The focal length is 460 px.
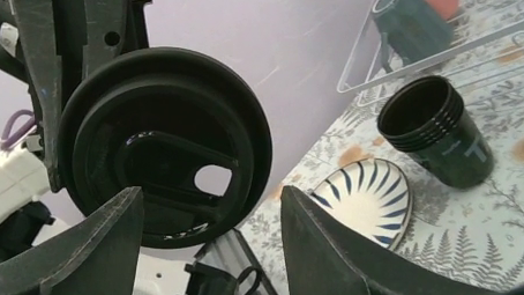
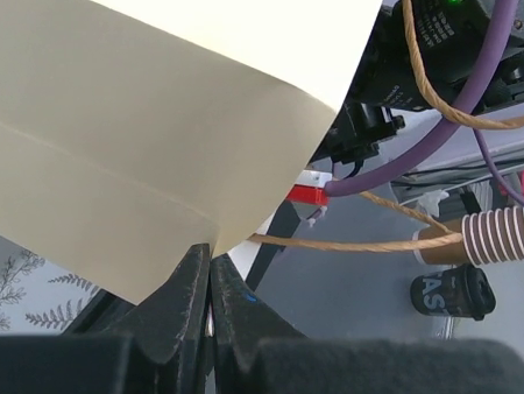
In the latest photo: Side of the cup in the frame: right.
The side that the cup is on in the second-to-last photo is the right.
